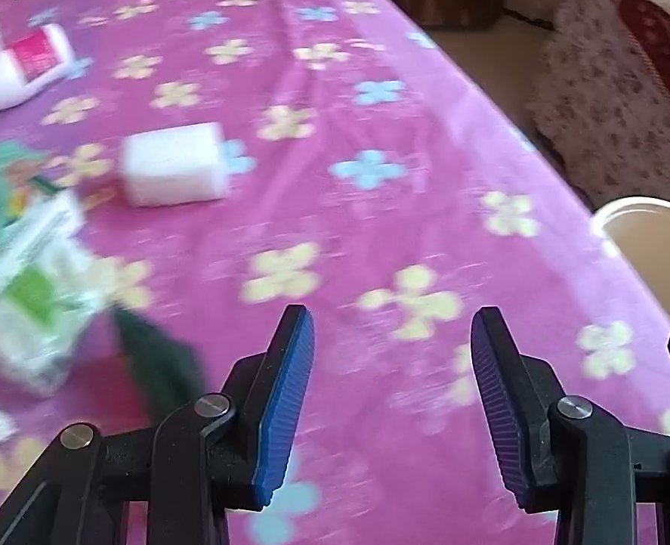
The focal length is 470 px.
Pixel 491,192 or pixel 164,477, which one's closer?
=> pixel 164,477
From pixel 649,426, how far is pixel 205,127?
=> 30.6 cm
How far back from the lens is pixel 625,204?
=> 41.2 cm
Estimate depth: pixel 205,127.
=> 26.2 cm
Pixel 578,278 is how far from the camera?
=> 25.4 cm
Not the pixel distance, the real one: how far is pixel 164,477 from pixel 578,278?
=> 25.7 cm
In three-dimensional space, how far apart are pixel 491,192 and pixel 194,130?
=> 19.3 cm
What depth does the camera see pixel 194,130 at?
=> 25.9 cm
